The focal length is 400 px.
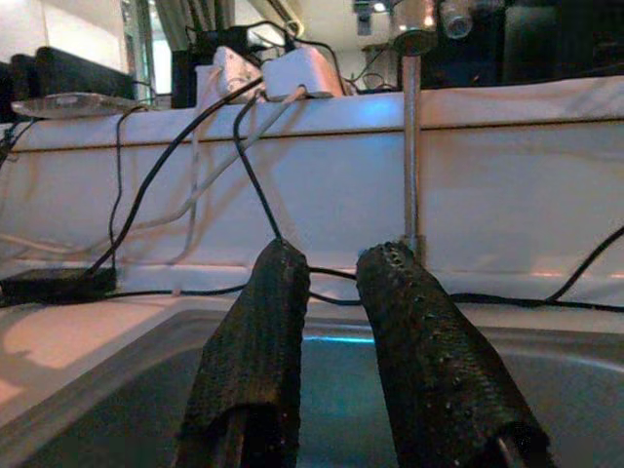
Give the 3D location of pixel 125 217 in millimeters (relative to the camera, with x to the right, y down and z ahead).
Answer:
(-244, -9, 517)

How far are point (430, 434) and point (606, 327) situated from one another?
0.413 meters

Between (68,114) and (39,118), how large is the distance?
7.0 centimetres

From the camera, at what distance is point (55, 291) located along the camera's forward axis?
20.04 inches

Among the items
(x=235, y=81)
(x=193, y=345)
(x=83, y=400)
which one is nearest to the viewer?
(x=83, y=400)

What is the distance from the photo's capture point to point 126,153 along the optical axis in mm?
502

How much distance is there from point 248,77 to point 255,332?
18.86 inches

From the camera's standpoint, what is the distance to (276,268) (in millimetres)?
90

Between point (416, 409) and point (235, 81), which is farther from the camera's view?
point (235, 81)

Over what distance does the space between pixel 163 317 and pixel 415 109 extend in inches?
13.97

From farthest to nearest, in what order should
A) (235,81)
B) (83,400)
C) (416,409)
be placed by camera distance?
(235,81) → (83,400) → (416,409)

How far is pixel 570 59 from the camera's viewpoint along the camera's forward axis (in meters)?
0.413

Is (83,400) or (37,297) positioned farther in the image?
(37,297)

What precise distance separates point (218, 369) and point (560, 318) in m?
0.428

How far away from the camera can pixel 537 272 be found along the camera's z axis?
1.380 feet

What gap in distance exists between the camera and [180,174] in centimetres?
48.3

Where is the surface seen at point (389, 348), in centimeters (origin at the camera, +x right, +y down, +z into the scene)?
(1.6, 2.5, 7.7)

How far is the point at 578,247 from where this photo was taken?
1.321 ft

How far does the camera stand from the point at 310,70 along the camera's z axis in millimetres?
402

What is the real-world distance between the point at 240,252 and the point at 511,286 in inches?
12.54

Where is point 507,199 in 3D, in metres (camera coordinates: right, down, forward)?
(0.207, -0.026, 0.411)

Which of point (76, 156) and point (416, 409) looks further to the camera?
point (76, 156)

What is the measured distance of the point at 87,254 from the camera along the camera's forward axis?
0.546 metres
